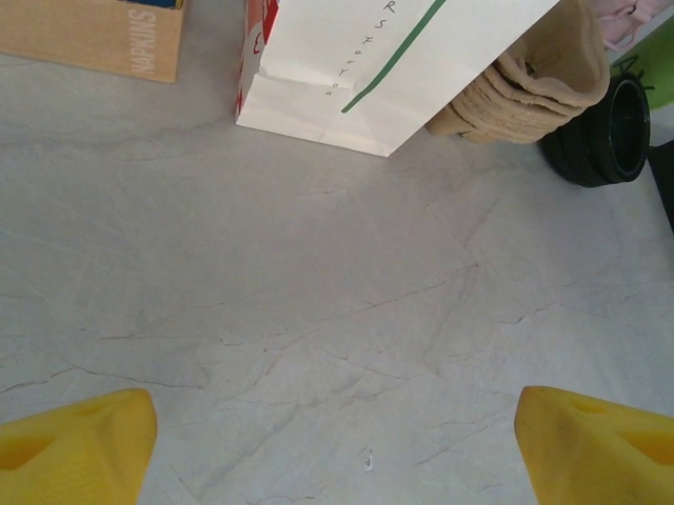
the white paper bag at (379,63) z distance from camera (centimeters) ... 21
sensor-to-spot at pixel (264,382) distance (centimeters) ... 23
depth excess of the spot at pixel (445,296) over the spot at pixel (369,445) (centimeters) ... 5
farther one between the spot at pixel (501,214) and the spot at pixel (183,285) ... spot at pixel (501,214)
